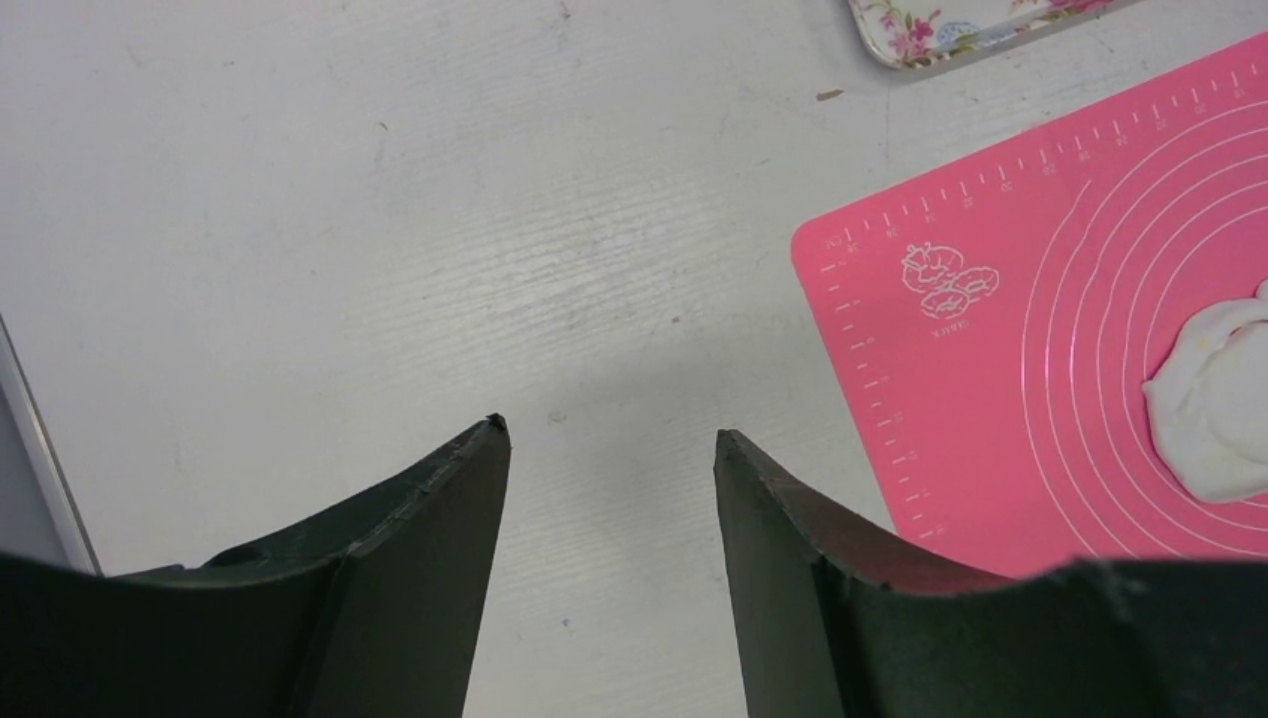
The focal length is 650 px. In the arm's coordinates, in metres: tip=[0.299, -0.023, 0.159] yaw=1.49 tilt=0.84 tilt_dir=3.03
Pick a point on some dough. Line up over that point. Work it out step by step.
Dough: pixel (1208, 388)
Going straight down, the gripper lands at: (612, 388)
Gap right in the picture ≈ 0.278 m
Gap up in the picture ≈ 0.002 m
Picture right, in the arm's axes = (cos(yaw), sin(yaw)) = (cos(1.49), sin(1.49)) = (0.081, 0.997)
Picture up, in the arm's axes = (-sin(yaw), cos(yaw)) = (-0.997, 0.081)
Move = gap right · picture right + gap up · picture up = 0.278 · (0.081, 0.997) + 0.002 · (-0.997, 0.081) = (0.021, 0.277) m
New position = tip + move = (0.299, -0.023) + (0.021, 0.277) = (0.320, 0.254) m
Distance to move = √(0.021² + 0.277²) = 0.278 m
Already lined up (within 0.02 m)? 0.278 ≥ 0.02, so no
